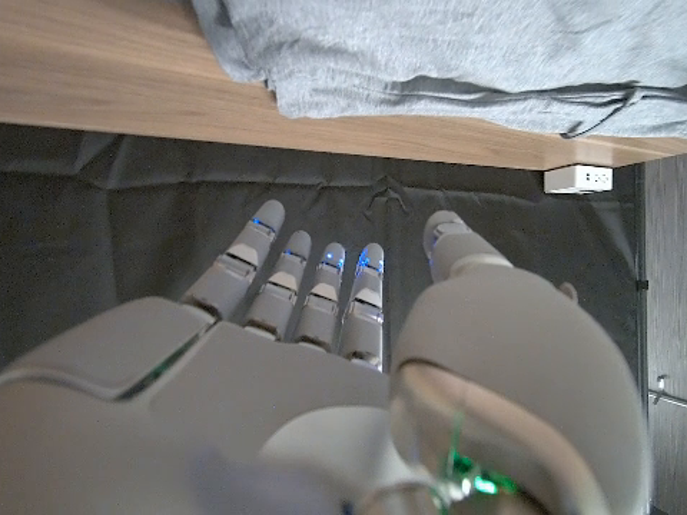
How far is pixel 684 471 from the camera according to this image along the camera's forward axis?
4.781 feet

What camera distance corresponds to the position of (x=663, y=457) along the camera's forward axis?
59.37 inches

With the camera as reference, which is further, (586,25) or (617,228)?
(617,228)

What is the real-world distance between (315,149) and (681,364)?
197.9cm

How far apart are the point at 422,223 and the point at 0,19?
0.52 meters

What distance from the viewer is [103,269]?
369mm

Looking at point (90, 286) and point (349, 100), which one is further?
point (90, 286)

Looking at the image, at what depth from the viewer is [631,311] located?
87.0cm

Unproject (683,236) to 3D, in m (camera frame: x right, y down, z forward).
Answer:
(1.612, -0.090, 1.530)

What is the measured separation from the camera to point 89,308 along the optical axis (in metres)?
0.36

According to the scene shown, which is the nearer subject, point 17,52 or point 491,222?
point 17,52

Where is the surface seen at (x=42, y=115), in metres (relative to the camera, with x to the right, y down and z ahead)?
(-0.304, -0.133, 0.319)

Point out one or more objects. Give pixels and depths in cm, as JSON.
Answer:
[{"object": "shorts", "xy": [487, 57], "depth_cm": 22.0}, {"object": "white box", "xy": [586, 176], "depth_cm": 68.8}]

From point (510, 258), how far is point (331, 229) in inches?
16.28

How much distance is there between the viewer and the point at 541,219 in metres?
0.72

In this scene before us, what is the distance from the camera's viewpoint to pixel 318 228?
18.96 inches

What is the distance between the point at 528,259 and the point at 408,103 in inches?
22.44

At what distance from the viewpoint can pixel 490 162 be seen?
2.015ft
